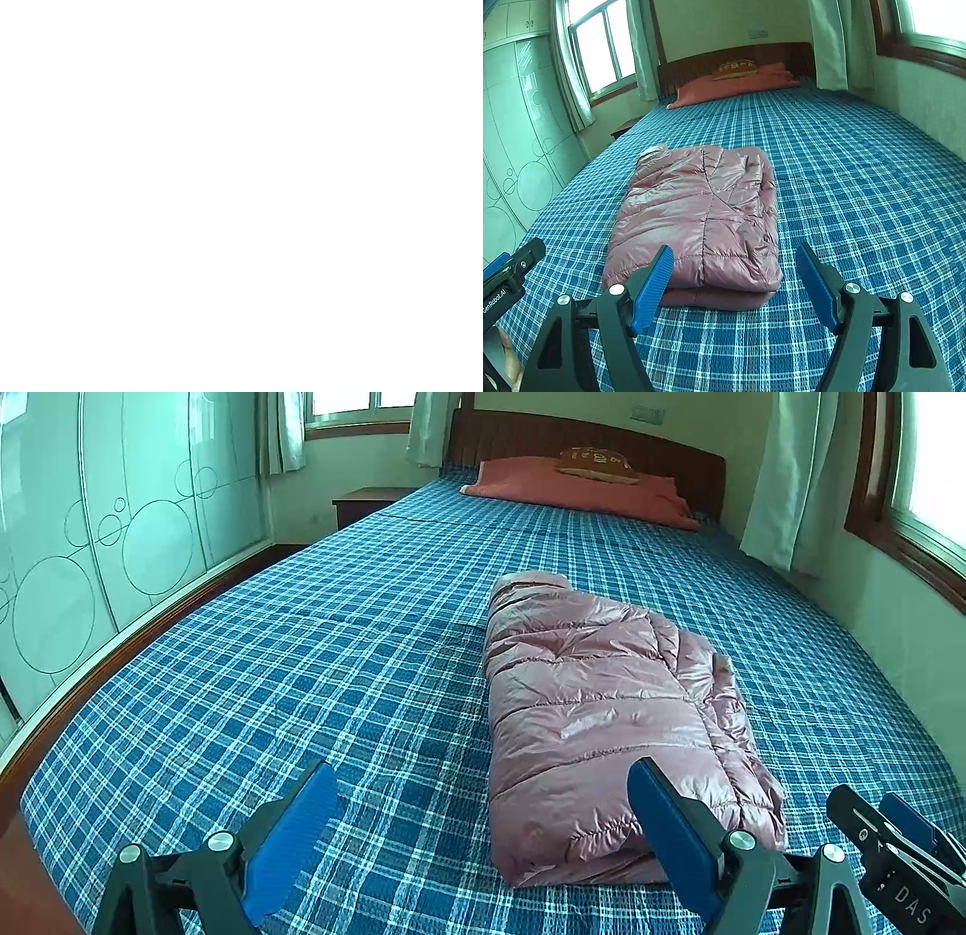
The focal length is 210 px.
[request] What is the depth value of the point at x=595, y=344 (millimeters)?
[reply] 201mm from the camera.
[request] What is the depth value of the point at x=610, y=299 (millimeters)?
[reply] 71mm from the camera.
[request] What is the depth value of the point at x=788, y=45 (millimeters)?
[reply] 1503mm from the camera.
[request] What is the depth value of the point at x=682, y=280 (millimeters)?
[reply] 225mm from the camera.
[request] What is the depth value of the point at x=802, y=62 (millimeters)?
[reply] 1572mm from the camera.
